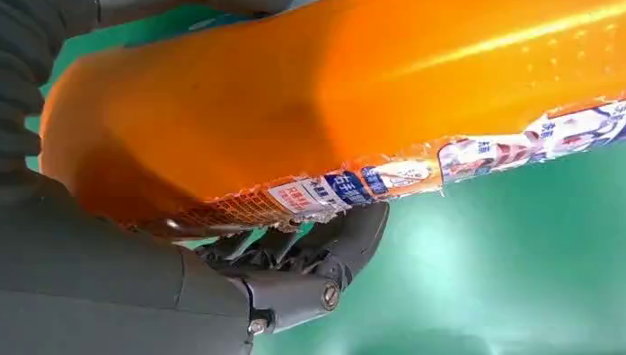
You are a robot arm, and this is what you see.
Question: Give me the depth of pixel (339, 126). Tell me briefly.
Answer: It's roughly 10.0 cm from the lens.

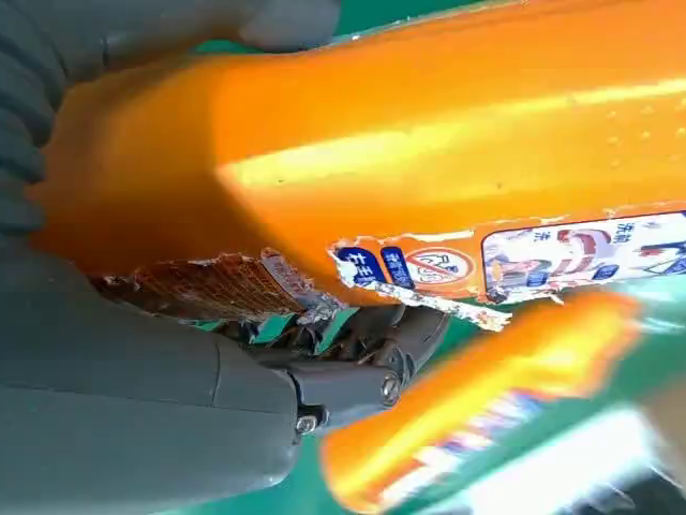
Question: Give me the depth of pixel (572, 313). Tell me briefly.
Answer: It's roughly 32.1 cm from the lens.

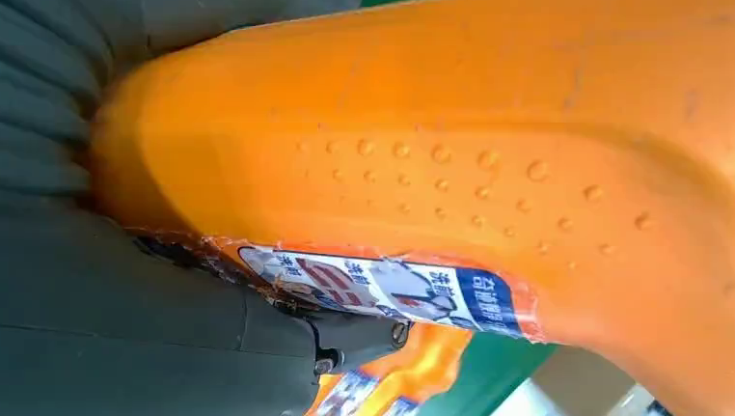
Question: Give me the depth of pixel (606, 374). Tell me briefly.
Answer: It's roughly 60.8 cm from the lens.

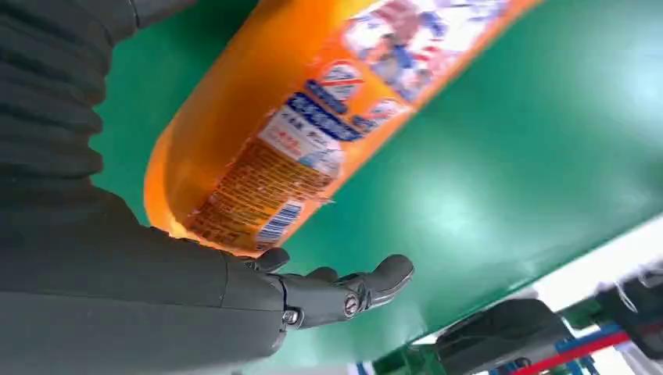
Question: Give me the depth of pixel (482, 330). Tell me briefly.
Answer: It's roughly 78.5 cm from the lens.

